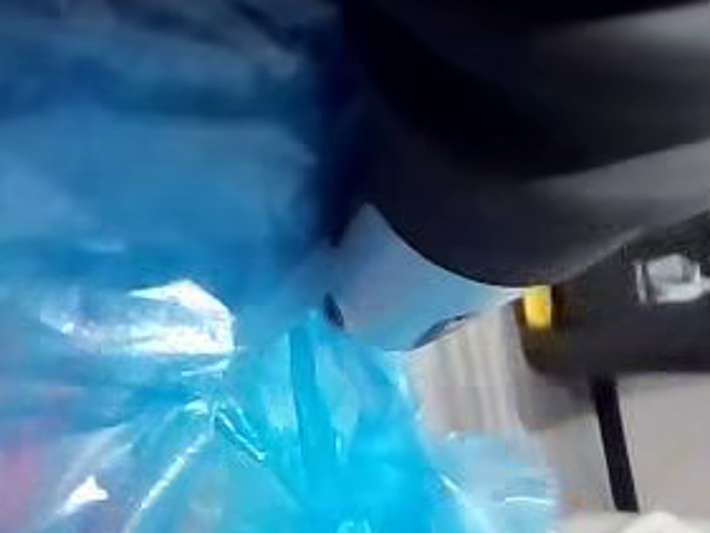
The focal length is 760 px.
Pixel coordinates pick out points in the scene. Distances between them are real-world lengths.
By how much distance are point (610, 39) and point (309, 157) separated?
4.3 cm

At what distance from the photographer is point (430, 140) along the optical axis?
7.4cm

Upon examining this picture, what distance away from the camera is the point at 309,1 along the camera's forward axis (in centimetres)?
8.0

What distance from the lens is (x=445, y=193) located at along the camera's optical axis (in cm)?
8.0

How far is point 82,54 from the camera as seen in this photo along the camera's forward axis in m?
0.085

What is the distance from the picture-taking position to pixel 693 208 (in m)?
0.079

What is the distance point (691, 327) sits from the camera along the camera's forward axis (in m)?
1.324

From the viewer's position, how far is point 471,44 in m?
0.063

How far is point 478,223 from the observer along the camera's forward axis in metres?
0.081

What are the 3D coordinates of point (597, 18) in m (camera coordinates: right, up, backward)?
(0.018, 0.019, -0.058)

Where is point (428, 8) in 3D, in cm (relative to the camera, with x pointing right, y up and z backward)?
(0.6, 2.2, -6.4)

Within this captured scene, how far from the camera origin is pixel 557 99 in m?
0.063

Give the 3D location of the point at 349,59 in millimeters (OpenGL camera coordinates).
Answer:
(-1, 23, -82)
